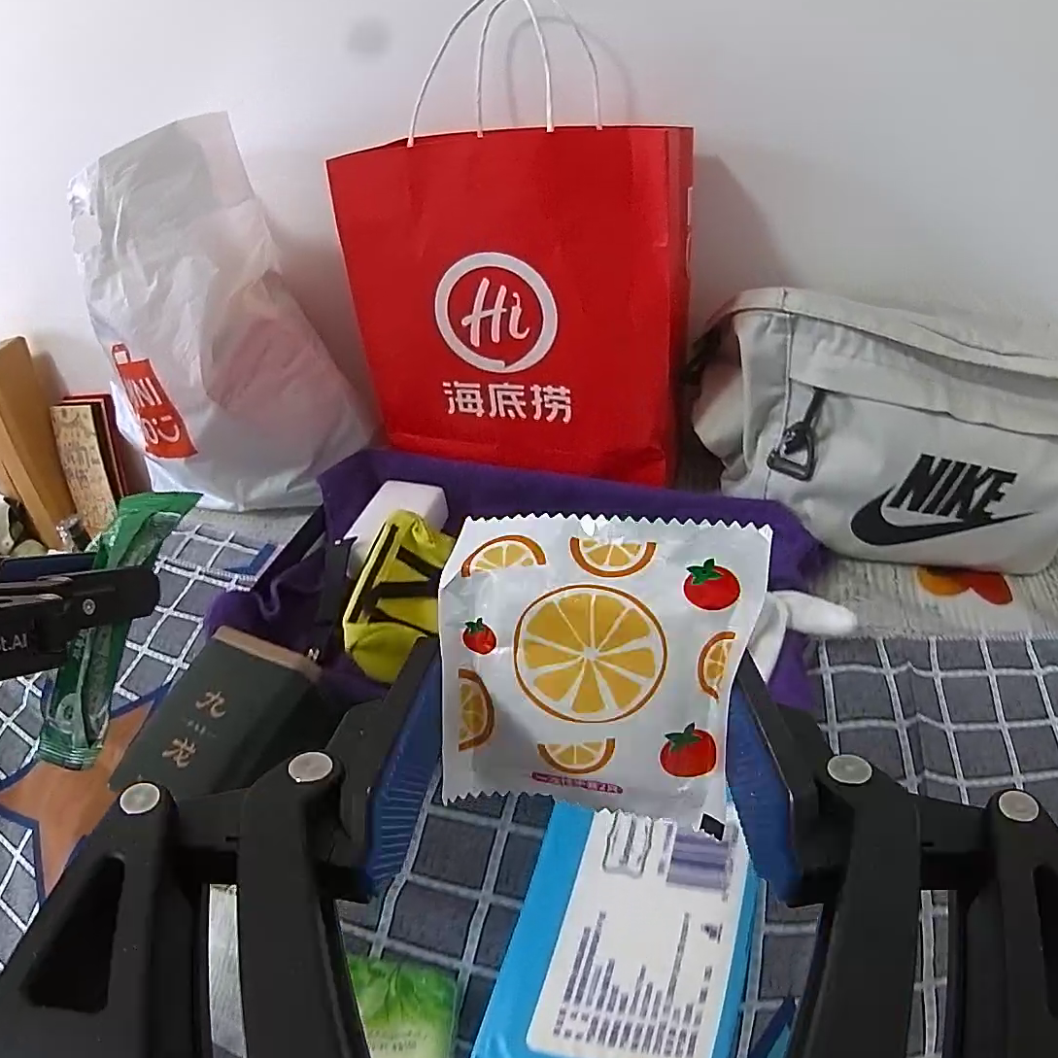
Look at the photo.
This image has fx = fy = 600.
### Suppose the picture is spun 180°: on which side of the black swoosh does the orange-print packet at (593, 643) land, right or left?
(a) right
(b) left
(a) right

### Which side of the orange-print packet at (593, 643) is the inner side, facing the black swoosh, in the image, right or left?
(a) right
(b) left
(a) right

